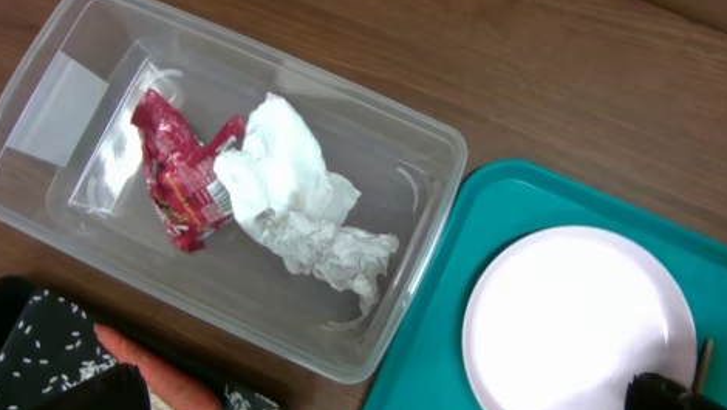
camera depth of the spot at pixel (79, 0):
15.0 inches
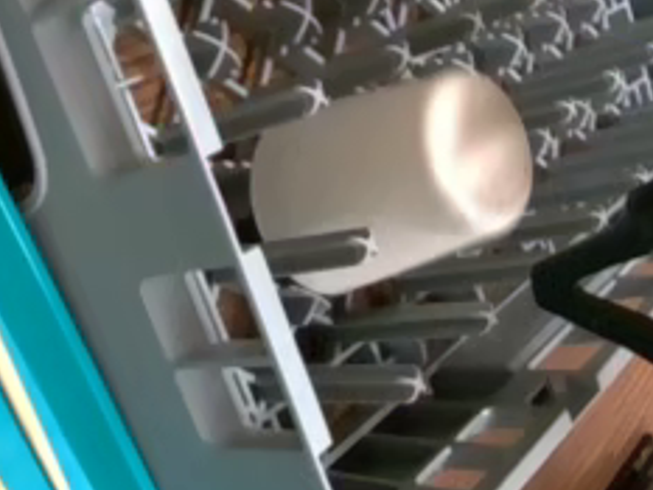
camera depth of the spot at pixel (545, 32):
22.0 inches
